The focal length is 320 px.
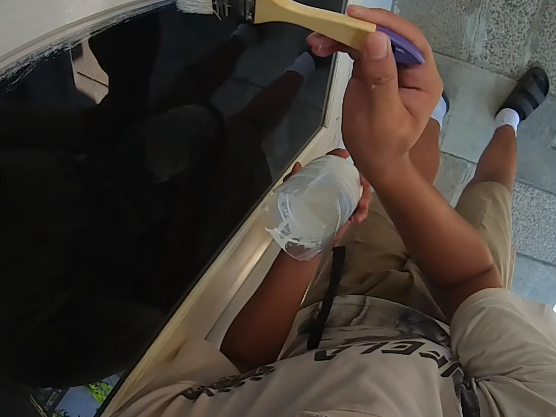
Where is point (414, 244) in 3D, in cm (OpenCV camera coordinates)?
(14.9, 4.3, 32.7)

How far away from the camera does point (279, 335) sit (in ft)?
1.48

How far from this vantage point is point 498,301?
0.27 metres

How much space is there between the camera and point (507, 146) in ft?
2.33

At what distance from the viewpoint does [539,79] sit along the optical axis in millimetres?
721

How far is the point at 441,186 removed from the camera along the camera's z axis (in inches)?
48.62

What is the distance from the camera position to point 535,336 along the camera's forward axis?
0.682ft

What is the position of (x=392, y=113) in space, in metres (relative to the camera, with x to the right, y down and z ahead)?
(0.072, -0.059, 0.184)

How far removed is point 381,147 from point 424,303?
0.35 m

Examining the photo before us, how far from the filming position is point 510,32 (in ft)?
2.32

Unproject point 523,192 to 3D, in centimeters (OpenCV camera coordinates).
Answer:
(102.9, -3.7, 104.8)

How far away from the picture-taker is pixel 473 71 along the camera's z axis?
0.86 meters

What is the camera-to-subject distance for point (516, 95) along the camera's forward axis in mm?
776

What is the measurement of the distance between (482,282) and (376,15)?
0.36 metres

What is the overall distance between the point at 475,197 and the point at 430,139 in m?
0.31
